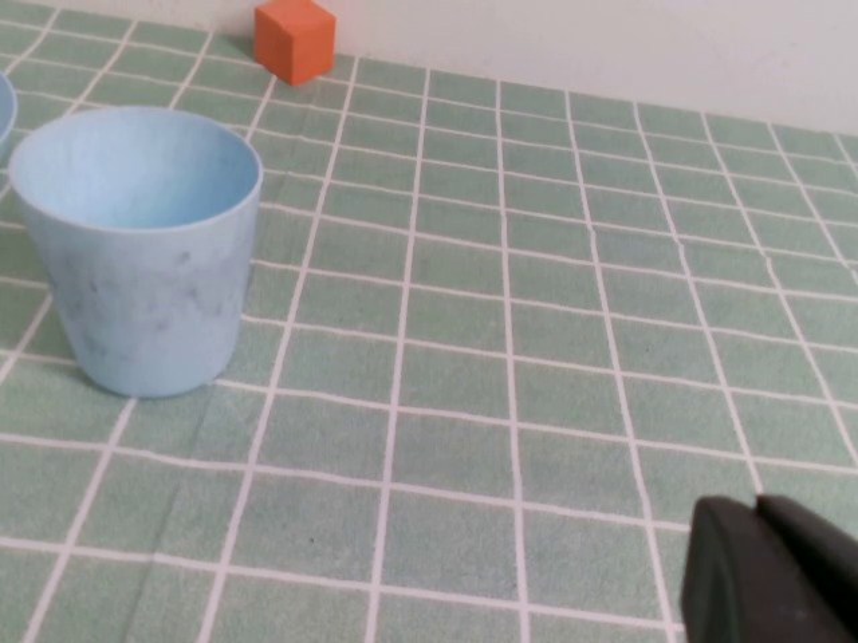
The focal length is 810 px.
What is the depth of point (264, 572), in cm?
26.7
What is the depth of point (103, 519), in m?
0.272
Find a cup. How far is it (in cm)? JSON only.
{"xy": [138, 247], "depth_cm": 25.8}
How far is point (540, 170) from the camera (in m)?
0.505
